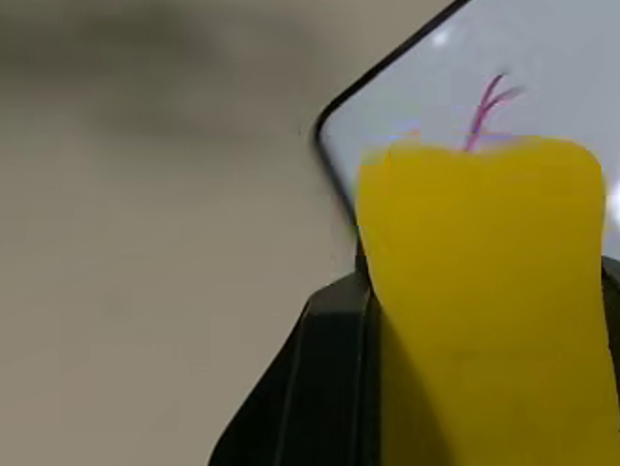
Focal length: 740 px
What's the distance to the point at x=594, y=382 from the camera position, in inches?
3.2 inches.

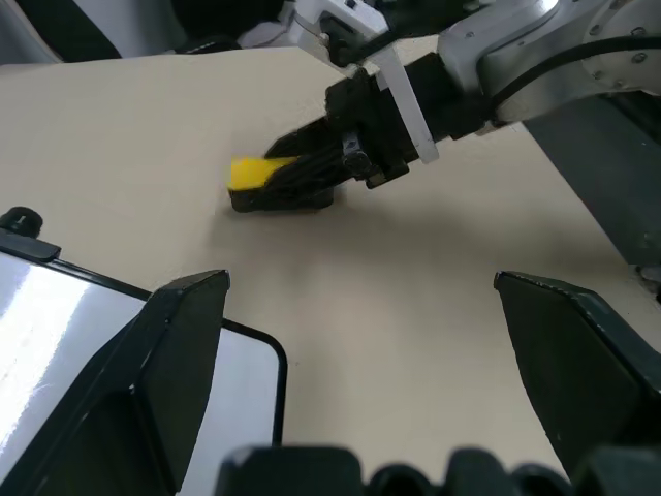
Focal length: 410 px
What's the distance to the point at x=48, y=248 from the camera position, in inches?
6.1 inches.

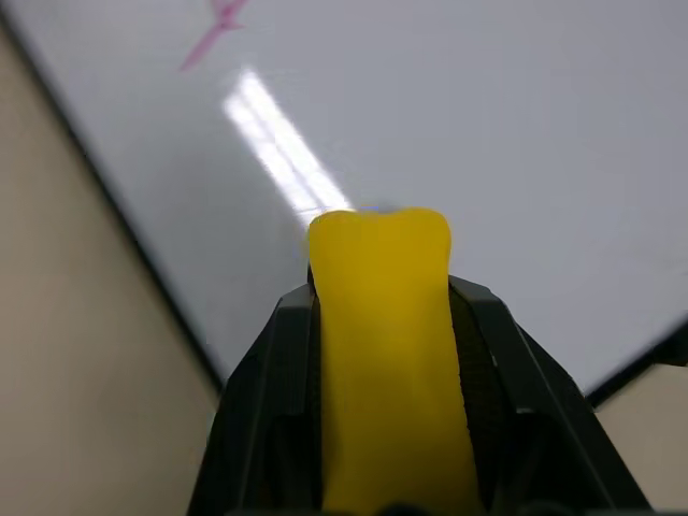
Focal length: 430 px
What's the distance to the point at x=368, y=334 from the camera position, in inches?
3.2 inches.

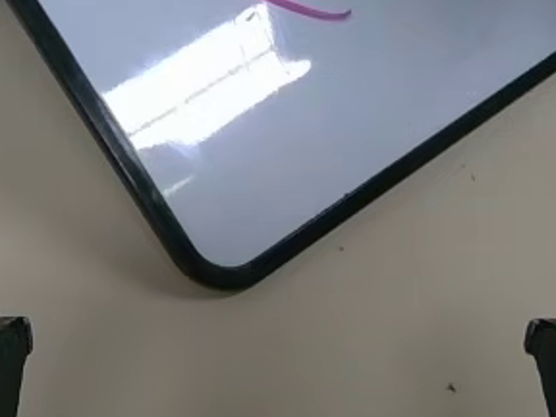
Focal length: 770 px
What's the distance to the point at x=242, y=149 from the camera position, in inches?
6.3 inches.

